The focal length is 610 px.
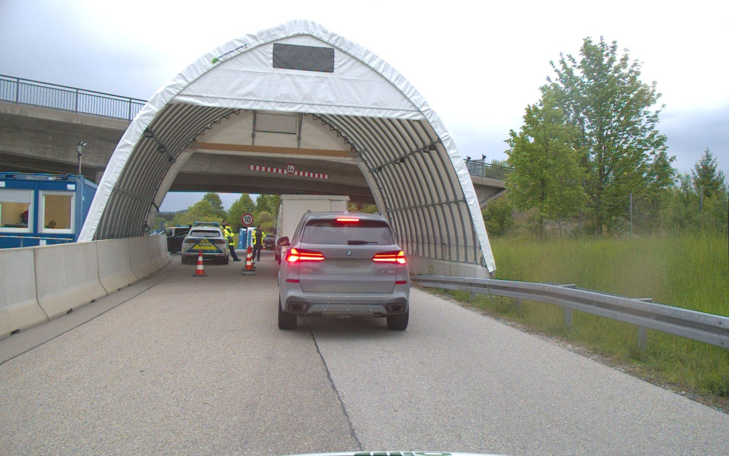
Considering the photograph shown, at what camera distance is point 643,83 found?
32841mm

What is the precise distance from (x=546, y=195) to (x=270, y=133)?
12.5m

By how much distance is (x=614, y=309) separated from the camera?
26.7ft

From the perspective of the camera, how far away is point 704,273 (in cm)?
1045

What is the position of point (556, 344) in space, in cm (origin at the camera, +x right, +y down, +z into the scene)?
(259, 159, 851)

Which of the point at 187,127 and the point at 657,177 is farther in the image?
the point at 657,177

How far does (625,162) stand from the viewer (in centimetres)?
3063

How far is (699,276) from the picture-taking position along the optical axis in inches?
415

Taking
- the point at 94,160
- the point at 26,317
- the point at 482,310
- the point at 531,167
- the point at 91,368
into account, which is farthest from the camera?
the point at 94,160

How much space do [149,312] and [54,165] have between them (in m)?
28.7

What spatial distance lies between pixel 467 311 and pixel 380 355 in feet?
14.0

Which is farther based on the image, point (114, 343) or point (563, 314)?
point (563, 314)

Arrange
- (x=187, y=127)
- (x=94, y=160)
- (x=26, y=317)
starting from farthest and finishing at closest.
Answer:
(x=94, y=160) > (x=187, y=127) > (x=26, y=317)

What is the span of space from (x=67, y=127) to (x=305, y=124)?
1253 centimetres

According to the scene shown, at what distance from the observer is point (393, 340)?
8.51 m

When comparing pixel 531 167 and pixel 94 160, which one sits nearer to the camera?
pixel 531 167

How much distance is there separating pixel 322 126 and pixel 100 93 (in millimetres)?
12254

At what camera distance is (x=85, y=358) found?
7.08 meters

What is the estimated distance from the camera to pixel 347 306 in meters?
8.39

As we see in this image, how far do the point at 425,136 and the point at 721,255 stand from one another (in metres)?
9.57

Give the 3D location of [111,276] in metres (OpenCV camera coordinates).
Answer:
(-6.05, 1.15, 14.32)

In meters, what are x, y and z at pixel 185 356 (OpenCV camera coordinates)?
(-2.17, 1.48, 7.19)

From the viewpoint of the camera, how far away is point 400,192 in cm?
2403
